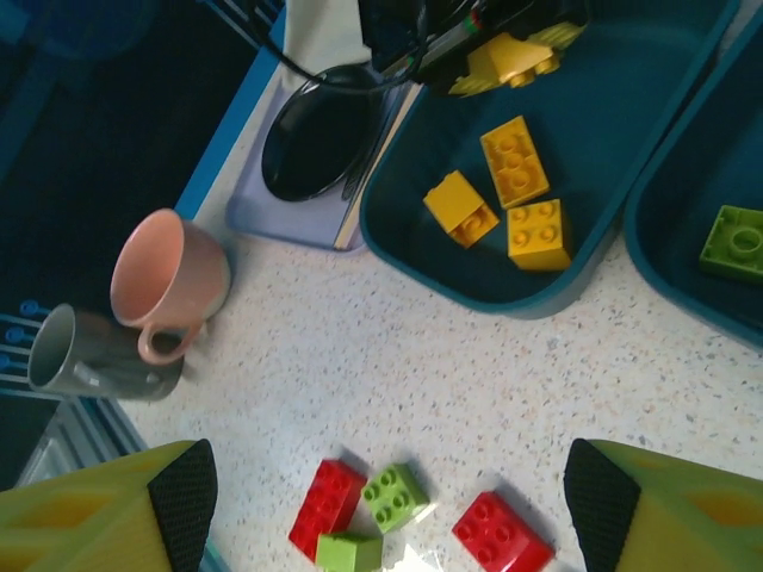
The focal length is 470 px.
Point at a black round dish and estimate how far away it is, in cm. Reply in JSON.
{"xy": [316, 136], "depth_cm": 46.3}
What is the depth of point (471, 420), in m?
0.309
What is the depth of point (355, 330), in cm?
38.4
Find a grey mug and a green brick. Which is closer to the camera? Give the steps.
Grey mug: pixel (94, 354), depth ≈ 41.7 cm
Green brick: pixel (733, 243), depth ≈ 23.9 cm
Compare the depths: 23.9 < 41.7
Answer: green brick
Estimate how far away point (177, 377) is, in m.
0.488
